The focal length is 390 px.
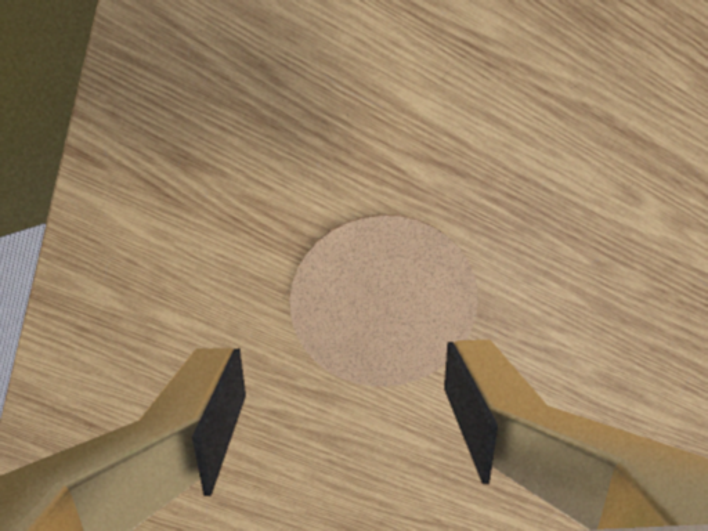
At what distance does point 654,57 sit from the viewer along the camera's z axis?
0.157 meters

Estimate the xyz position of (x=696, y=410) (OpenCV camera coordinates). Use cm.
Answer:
(19.2, 8.1, 21.6)

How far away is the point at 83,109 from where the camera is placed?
0.163 metres

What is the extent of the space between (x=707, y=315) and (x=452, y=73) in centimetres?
17.8

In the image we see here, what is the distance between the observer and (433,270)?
0.183 metres

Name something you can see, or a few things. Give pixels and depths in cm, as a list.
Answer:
- coaster (383, 299): 18.9 cm

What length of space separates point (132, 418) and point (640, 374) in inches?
11.10

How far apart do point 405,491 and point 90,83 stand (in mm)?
268

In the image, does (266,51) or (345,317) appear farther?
(345,317)

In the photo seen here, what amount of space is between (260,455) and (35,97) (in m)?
0.682

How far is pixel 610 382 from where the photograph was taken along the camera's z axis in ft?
0.689

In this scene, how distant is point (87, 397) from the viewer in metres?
0.213

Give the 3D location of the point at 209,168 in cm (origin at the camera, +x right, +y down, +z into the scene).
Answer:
(-6.4, -4.3, 17.1)

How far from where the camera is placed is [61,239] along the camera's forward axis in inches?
7.17

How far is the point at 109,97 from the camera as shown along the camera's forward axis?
0.529 feet

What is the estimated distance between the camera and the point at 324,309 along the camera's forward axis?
0.190 m
